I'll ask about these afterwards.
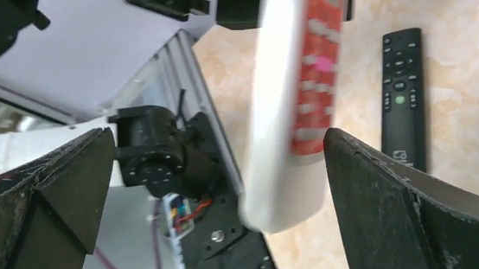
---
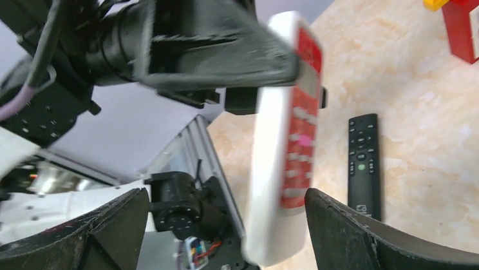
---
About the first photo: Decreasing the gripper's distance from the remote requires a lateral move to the right.
